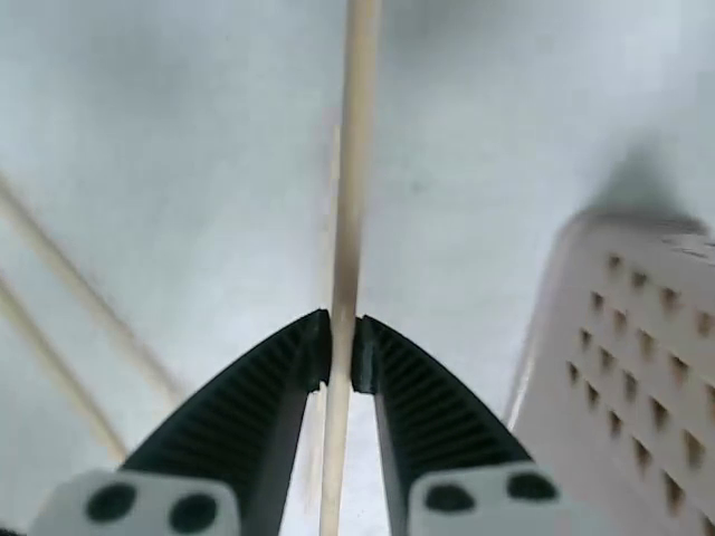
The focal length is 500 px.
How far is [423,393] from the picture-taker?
10.4 cm

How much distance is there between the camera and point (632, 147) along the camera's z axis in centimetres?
19.7

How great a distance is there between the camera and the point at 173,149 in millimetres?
180

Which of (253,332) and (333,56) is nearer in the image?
(333,56)

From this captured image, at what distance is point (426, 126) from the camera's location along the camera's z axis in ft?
0.608

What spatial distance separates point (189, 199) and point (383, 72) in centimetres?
8.5

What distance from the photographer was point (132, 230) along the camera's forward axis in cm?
19.1

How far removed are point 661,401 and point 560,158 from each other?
0.094 m

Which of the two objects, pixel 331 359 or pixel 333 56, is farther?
pixel 333 56

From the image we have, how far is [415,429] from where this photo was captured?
0.094m

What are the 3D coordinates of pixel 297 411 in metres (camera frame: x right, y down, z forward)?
(-0.015, 0.031, 0.109)

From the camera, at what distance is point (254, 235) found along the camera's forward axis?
196 millimetres

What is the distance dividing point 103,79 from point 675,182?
0.714ft

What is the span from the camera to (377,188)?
0.192 m

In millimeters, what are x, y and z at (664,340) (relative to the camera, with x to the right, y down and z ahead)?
(88, 21, 152)

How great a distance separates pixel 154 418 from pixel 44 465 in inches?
2.29

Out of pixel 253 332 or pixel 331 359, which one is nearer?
pixel 331 359
